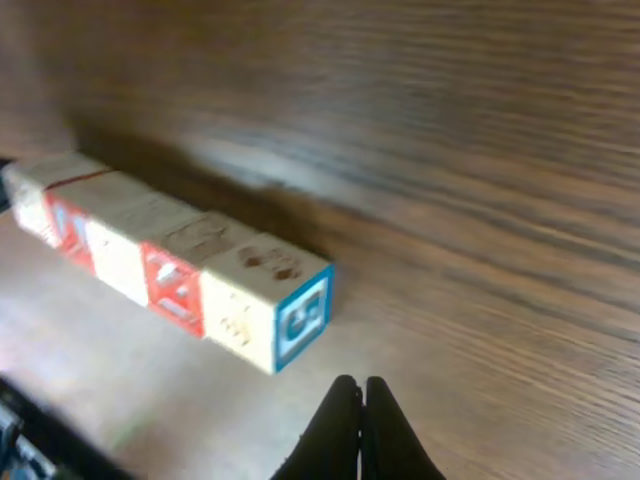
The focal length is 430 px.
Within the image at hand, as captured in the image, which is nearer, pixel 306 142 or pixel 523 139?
pixel 523 139

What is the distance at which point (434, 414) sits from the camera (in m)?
0.146

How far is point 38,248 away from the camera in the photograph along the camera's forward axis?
0.975 feet

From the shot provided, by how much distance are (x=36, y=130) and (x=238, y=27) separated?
0.513 feet

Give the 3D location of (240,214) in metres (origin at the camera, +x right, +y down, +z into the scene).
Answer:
(-0.029, -0.010, 0.163)

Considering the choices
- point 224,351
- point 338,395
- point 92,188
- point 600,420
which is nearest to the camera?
point 338,395

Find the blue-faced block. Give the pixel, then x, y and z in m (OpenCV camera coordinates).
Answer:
(284, 310), at (-0.010, 0.021, 0.129)

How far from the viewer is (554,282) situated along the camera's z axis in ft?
0.338

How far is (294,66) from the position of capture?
0.124m

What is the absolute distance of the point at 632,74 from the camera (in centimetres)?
7.8

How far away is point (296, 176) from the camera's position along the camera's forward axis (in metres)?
0.140

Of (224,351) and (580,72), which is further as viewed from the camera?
(224,351)

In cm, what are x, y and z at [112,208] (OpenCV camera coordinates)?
(-7.8, -1.2, 17.0)

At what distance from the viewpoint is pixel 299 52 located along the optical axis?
12.1 centimetres

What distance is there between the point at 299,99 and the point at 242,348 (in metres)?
0.080

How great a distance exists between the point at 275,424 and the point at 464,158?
16.4 centimetres

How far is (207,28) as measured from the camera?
137mm

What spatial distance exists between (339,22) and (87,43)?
0.119m
